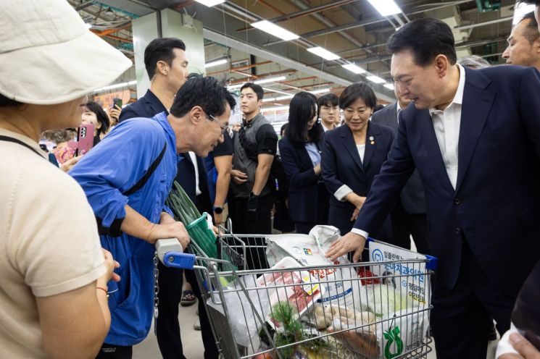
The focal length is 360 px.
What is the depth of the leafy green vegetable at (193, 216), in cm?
147.7
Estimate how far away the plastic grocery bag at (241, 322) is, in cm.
118.5
